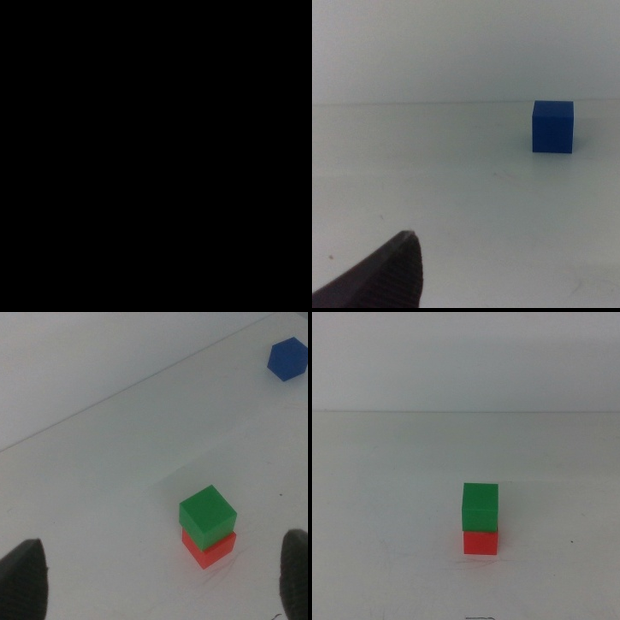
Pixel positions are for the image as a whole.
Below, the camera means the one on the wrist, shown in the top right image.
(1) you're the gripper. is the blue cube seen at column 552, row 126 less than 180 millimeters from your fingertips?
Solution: Nope.
